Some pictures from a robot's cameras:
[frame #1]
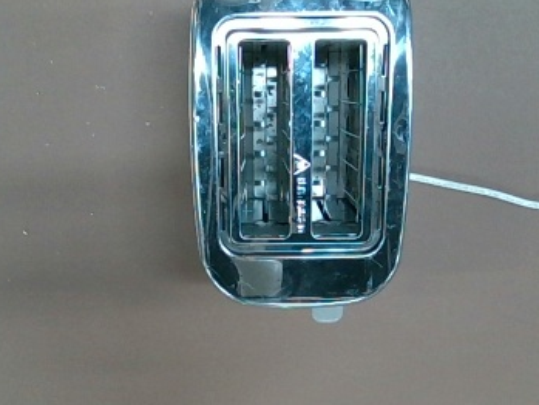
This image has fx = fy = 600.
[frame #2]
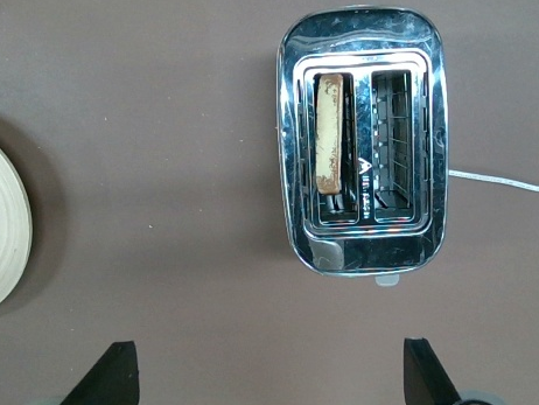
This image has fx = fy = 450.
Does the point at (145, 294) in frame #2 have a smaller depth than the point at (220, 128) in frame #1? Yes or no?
No.
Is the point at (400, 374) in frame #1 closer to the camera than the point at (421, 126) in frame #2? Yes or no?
No.
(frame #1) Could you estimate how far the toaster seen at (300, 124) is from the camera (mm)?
418 millimeters.
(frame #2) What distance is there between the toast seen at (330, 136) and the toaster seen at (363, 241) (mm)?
109 millimeters.
